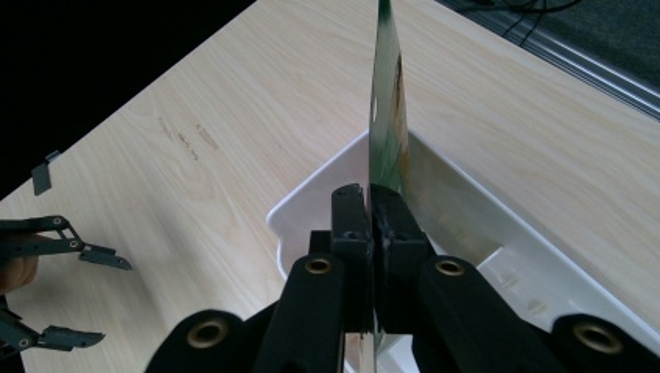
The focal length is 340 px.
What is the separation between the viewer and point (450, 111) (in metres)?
0.340

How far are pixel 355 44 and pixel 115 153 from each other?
329mm

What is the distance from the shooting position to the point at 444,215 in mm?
280

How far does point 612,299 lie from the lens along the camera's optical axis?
0.176 metres

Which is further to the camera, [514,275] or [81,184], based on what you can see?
[81,184]

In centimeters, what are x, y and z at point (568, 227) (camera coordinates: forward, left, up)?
(27.6, -19.7, -3.4)

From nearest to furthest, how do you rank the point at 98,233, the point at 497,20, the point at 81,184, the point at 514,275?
the point at 514,275
the point at 98,233
the point at 81,184
the point at 497,20

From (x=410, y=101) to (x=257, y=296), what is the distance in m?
0.247

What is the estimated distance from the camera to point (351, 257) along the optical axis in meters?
0.076

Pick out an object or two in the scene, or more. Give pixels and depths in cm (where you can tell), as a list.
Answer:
- thin packet (388, 117)
- tray (312, 193): 25.5 cm

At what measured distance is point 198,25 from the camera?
593 mm

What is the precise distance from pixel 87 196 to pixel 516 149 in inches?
18.85

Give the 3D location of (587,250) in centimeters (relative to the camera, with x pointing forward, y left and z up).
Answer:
(26.7, -20.5, -5.2)

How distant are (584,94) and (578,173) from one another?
83 millimetres

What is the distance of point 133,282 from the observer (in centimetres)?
35.0

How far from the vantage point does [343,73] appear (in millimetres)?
389

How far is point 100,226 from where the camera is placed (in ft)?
1.271

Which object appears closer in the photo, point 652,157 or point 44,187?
point 652,157
